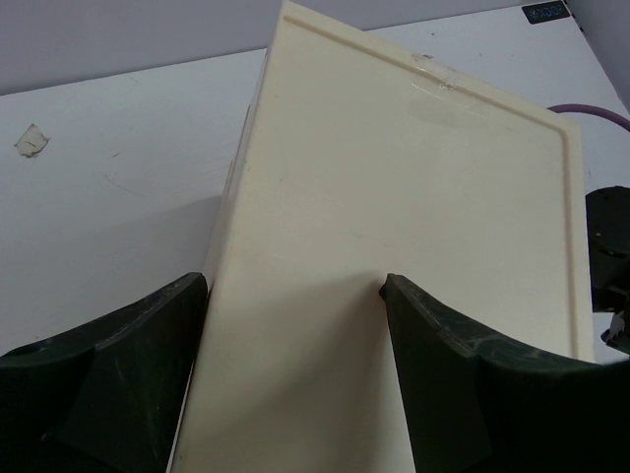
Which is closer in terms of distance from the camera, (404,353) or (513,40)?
(404,353)

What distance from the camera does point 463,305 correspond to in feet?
0.51

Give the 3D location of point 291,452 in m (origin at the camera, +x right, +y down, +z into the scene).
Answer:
(-0.005, 0.068, 0.123)

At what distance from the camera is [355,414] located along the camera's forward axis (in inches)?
5.23

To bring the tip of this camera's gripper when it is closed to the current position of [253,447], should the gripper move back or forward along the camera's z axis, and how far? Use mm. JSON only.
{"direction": "back", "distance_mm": 30}

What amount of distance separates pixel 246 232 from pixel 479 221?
0.10 m

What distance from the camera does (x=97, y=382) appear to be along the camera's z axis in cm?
7.6

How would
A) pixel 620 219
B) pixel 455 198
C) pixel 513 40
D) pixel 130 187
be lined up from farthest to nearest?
pixel 513 40, pixel 130 187, pixel 620 219, pixel 455 198

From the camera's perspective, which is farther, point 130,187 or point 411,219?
point 130,187

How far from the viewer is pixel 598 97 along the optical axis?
62.1 cm

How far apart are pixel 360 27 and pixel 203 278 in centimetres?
45.9

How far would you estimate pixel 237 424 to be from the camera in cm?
12.0

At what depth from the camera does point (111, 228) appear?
1.130 ft

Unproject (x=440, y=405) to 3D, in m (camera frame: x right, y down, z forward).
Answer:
(0.030, 0.038, 0.087)

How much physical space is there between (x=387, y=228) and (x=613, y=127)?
673 millimetres

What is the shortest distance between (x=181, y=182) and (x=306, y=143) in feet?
0.84

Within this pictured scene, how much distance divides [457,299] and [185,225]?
0.28m

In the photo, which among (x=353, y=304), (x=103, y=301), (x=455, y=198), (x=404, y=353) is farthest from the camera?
(x=103, y=301)

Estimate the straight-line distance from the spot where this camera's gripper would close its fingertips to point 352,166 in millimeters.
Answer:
52

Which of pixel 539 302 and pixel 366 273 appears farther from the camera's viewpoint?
pixel 539 302

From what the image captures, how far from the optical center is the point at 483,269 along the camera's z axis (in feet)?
0.54

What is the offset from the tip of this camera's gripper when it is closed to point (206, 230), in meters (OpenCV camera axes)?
(-0.091, -0.026, 0.219)

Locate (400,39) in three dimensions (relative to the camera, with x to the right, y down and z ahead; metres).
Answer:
(0.124, -0.269, 0.515)

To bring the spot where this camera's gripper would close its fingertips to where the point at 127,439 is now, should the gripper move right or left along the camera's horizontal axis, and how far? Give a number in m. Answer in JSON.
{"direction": "left", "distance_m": 0.037}

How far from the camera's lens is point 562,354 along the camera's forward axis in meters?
0.17

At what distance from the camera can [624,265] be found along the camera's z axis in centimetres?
25.7

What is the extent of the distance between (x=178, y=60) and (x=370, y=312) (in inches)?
14.81
